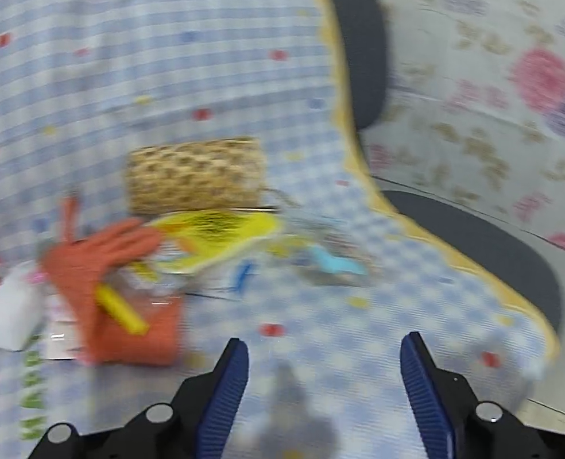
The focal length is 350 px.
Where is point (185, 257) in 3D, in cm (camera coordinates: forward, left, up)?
(24.9, 7.1, -1.9)

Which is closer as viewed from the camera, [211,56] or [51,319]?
[51,319]

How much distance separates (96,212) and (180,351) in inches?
8.11

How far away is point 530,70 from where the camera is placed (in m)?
0.438

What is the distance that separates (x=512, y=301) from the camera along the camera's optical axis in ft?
0.950

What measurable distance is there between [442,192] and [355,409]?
537mm

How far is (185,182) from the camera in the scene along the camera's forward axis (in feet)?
1.104

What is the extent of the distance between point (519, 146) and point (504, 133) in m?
0.034

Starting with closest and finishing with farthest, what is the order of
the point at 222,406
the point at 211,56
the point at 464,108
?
the point at 222,406
the point at 211,56
the point at 464,108

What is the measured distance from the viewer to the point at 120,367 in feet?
0.731

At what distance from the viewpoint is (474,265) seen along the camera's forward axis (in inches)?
13.60

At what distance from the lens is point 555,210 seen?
19.37 inches

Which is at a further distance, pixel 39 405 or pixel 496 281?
pixel 496 281

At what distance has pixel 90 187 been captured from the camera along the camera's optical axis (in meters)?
0.340

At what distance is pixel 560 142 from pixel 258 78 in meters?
0.494

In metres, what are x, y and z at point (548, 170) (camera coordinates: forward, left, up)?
(0.480, -0.452, 0.113)

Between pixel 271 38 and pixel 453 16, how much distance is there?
336 millimetres

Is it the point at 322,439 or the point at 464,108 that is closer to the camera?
the point at 322,439

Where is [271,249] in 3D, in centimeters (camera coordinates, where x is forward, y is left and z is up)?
(37.8, 1.1, -2.1)

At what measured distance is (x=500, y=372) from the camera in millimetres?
224

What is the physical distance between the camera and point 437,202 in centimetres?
47.9

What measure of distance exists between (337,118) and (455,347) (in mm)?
351

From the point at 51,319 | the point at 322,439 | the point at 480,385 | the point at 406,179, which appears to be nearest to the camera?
the point at 322,439
